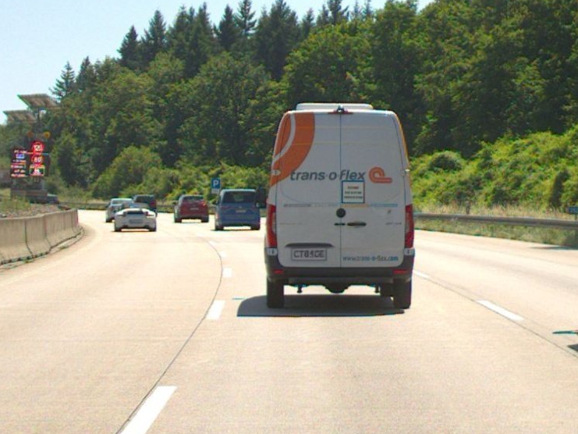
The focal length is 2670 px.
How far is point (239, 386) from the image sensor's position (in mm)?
21748

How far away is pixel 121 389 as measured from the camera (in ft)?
70.4

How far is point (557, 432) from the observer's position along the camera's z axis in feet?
58.3

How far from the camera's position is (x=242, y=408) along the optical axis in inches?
773

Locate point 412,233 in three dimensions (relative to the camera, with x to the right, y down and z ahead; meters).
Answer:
(1.53, 0.21, 33.19)

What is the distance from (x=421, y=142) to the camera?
33.3 m

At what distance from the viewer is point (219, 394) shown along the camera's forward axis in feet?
68.2

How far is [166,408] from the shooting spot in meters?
19.5

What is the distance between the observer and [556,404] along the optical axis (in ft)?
65.3

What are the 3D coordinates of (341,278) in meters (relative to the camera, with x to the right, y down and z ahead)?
(0.65, 0.75, 33.14)

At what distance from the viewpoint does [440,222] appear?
109 ft
